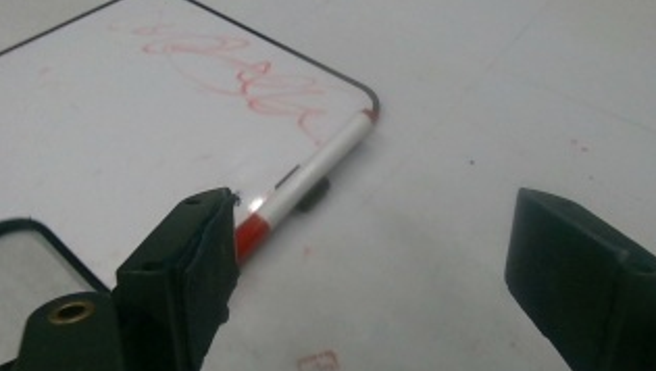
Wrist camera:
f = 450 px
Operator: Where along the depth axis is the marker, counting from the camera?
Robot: Its depth is about 20.4cm.
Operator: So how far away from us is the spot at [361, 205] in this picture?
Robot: Approximately 20.0cm.
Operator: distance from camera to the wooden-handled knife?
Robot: No wooden-handled knife in view, so I can't say.
